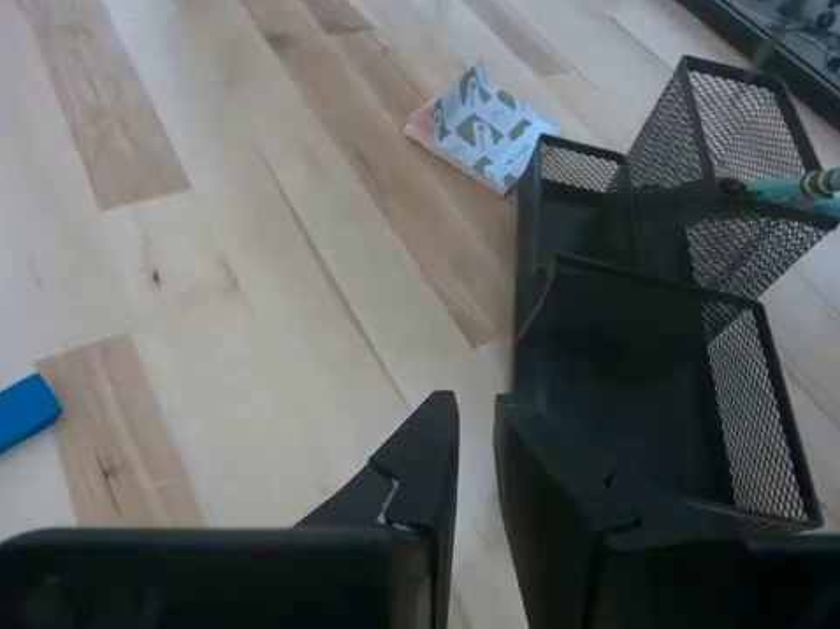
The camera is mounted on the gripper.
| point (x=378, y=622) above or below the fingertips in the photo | below |
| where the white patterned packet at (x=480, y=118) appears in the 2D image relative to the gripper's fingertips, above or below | above |
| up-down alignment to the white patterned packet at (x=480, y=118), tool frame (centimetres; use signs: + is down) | -4.6 |
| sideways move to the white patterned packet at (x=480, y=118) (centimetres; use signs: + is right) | 2.6 |
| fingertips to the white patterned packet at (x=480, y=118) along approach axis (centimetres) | 29.2 |
